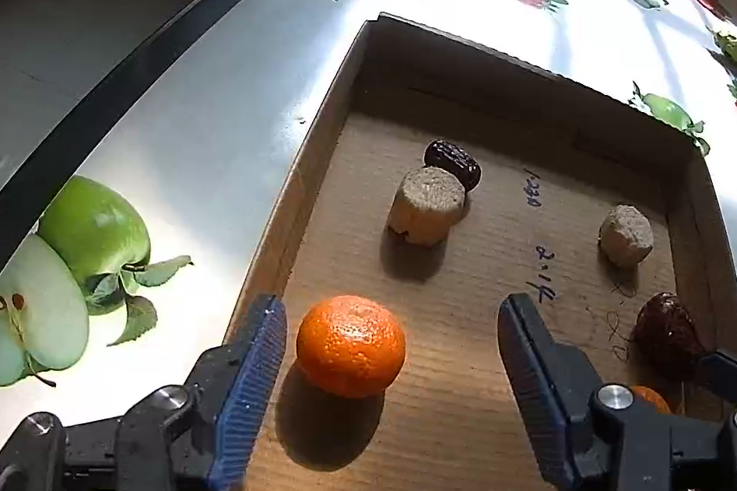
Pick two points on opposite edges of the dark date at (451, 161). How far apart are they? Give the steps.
True size ≈ 2.7 cm
Edge pixels: (428, 146), (479, 179)
Size in the image = √((479 - 428)² + (179 - 146)²) = 61 px
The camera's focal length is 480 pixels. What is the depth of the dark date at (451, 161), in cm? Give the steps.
Depth = focal length · true size / size in the image = 480 · 2.7 / 61 = 21.2 cm
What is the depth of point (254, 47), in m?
0.225
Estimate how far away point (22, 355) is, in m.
0.120
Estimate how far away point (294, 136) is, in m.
0.217
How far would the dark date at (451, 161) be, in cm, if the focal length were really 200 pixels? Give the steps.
Depth = focal length · true size / size in the image = 200 · 2.7 / 61 = 8.9 cm
